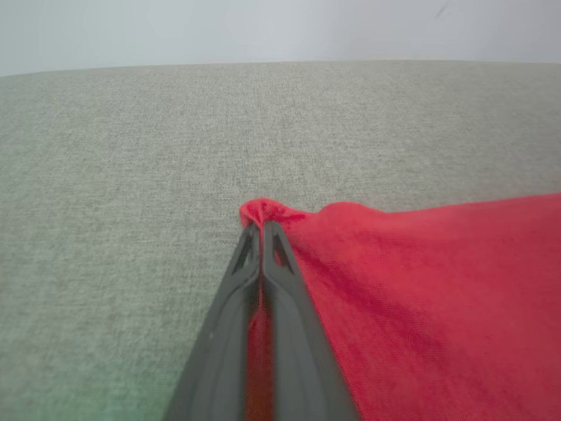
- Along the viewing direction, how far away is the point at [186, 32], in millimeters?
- 347 millimeters
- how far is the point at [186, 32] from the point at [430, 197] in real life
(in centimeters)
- 35.8 centimeters
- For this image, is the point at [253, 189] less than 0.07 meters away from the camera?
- nope
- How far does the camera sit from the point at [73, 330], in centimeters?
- 7.9 centimeters
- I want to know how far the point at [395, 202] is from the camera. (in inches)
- 4.7 inches
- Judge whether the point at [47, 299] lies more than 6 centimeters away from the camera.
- yep
